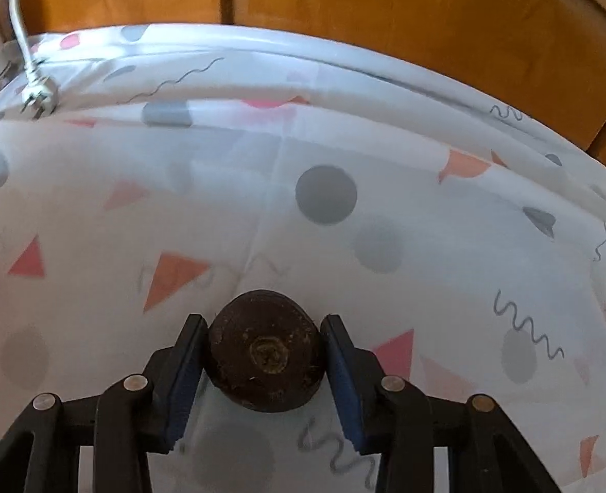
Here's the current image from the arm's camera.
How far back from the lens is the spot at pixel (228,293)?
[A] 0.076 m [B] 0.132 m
B

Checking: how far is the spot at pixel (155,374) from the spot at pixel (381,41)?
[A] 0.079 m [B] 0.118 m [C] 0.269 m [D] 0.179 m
C

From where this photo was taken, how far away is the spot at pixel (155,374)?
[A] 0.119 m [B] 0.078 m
B

